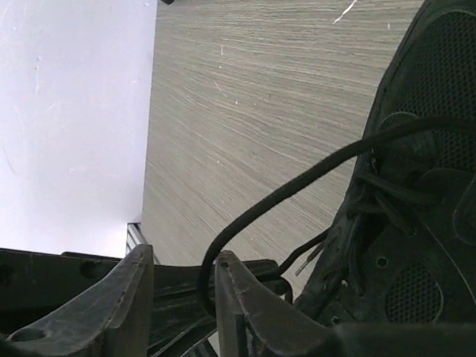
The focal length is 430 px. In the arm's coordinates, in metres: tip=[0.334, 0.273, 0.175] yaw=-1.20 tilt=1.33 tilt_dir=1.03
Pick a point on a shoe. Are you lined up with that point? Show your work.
Shoe: pixel (463, 162)
Going straight down, the gripper lands at: (182, 251)
Error right in the image ≈ 0.038 m
Error up in the image ≈ 0.031 m
Image right, in the arm's axes = (cos(yaw), sin(yaw)) = (cos(-1.20), sin(-1.20)) = (0.362, -0.932)
Image up, in the arm's axes = (-sin(yaw), cos(yaw)) = (0.932, 0.362)
Move = error right · image right + error up · image up = 0.038 · (0.362, -0.932) + 0.031 · (0.932, 0.362) = (0.043, -0.024) m
Target = tip + move = (0.334, 0.273) + (0.043, -0.024) = (0.377, 0.249) m
Distance to move = √(0.043² + (-0.024)²) = 0.049 m
Lined up (within 0.02 m)? 0.049 ≥ 0.02, so no
